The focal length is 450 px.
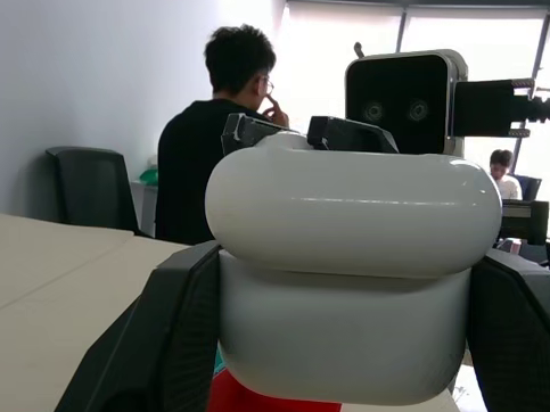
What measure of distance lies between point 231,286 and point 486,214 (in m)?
0.05

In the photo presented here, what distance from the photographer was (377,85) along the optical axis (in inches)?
7.47

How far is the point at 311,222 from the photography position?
0.249 ft

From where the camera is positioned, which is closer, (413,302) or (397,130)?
(413,302)

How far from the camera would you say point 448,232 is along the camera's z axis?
7.3cm

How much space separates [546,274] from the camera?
7.3cm

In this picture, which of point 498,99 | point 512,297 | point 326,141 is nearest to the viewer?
point 512,297

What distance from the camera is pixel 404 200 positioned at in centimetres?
7.5

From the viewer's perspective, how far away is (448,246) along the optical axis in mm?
74

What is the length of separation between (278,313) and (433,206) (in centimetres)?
3.5

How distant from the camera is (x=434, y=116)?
18.1cm

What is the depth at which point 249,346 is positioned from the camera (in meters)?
0.09

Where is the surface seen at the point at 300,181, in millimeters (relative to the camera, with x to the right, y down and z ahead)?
(4, -4, 79)

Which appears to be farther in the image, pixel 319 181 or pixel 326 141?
pixel 326 141

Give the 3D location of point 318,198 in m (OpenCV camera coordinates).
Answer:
(0.007, -0.001, 0.077)

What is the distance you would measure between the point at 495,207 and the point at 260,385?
0.06m

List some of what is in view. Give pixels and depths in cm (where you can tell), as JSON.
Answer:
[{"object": "person", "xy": [202, 148]}, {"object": "white case", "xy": [346, 279], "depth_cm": 8.3}]
